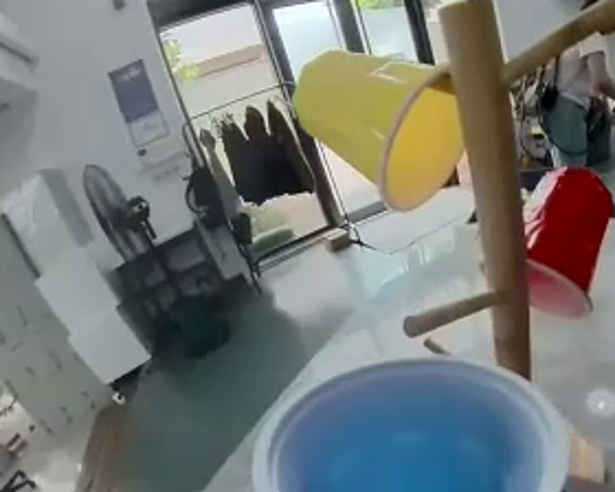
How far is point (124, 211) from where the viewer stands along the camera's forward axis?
213.5cm

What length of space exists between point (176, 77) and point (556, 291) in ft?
11.470

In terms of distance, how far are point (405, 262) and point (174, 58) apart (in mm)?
2717

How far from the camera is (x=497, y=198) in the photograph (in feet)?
0.391

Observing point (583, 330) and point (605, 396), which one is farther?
point (583, 330)

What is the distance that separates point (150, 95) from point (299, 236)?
1.929 metres

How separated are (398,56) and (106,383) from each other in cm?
423.3

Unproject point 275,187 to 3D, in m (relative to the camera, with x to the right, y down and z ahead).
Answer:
(-0.271, -0.489, 2.909)

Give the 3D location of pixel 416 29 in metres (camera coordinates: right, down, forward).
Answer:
(1.060, -2.495, 3.404)

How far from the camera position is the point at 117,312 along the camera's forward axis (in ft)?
8.248

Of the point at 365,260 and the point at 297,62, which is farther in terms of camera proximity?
the point at 297,62

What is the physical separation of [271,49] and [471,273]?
130.06 inches

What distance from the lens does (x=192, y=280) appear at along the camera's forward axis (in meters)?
2.930

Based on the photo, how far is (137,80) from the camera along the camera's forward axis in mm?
2685

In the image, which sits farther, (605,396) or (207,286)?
(207,286)

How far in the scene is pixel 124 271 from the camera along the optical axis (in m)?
2.736

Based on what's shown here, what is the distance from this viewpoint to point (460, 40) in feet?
0.358

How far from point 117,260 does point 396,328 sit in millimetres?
2789

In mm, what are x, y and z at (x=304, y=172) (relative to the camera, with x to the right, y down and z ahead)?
(-38, -631, 2940)

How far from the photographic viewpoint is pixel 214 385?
1.941 meters

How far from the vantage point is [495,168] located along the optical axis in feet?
0.377

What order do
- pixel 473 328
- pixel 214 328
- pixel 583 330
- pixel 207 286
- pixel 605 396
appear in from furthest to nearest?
pixel 207 286, pixel 214 328, pixel 473 328, pixel 583 330, pixel 605 396

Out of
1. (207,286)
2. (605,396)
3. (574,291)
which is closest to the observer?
(574,291)
